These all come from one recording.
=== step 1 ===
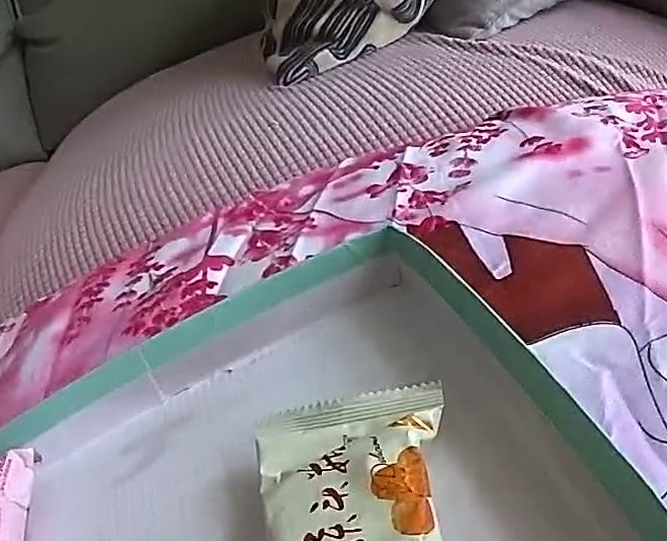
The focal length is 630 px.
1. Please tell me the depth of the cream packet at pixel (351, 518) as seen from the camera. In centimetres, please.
16.6 cm
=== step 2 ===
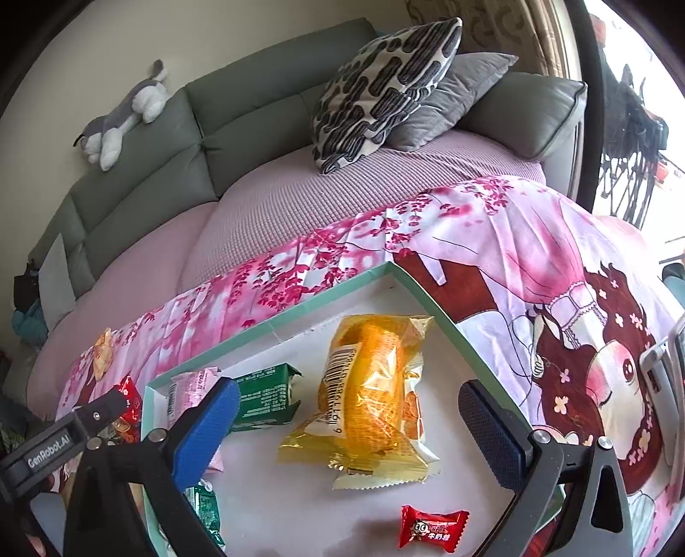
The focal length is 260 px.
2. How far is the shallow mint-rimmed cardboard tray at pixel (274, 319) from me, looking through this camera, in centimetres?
22.5 cm
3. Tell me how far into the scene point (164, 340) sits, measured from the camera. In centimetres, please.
29.6 cm
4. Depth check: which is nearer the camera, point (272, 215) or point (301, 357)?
Point (301, 357)
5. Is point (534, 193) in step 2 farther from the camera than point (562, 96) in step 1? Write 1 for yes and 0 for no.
0
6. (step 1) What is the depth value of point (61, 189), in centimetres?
58.0 cm
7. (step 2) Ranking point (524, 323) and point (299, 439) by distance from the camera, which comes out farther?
Point (524, 323)
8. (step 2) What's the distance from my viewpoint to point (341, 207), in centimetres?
37.7 cm
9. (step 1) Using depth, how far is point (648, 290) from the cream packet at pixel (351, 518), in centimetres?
15.9 cm
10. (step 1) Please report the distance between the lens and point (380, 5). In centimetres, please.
52.2 cm
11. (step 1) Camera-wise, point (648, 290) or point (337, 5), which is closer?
Point (648, 290)
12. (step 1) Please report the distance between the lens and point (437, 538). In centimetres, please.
15.6 cm
